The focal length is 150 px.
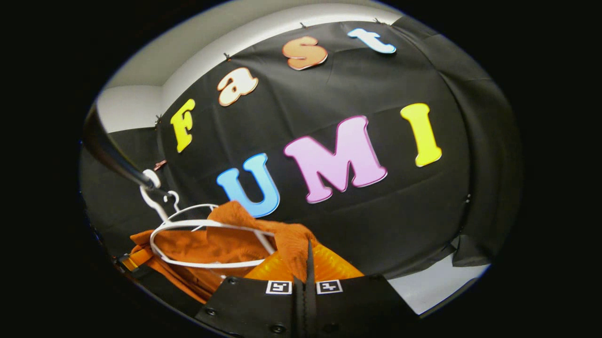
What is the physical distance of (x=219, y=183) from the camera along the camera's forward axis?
2.408ft

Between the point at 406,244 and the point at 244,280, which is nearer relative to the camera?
the point at 244,280

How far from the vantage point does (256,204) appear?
2.327ft

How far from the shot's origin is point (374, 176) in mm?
574

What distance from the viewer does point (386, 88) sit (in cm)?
47.1

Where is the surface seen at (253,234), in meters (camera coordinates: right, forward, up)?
(-0.058, 0.158, -0.084)

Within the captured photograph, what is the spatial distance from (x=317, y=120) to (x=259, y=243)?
551 millimetres

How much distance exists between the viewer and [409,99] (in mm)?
455

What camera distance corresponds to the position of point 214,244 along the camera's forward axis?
0.541 ft

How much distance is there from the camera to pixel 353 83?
1.656 ft

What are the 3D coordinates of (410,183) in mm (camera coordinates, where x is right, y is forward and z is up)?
(481, 544, -55)

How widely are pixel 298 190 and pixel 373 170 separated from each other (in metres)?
0.33

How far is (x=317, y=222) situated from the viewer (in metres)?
0.67

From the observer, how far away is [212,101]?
0.65 meters

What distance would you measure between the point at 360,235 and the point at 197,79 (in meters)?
1.50

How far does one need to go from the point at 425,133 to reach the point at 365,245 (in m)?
0.69

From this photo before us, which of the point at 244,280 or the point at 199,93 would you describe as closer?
the point at 244,280

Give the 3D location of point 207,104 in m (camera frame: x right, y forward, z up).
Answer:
(-0.552, 0.656, 0.449)

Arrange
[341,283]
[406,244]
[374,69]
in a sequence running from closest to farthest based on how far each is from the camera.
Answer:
[341,283], [374,69], [406,244]

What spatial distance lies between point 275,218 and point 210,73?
106.9 centimetres

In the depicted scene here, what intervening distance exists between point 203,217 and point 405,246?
4.261 feet

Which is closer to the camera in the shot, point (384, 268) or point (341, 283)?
point (341, 283)

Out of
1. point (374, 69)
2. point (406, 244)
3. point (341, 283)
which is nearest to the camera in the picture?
point (341, 283)
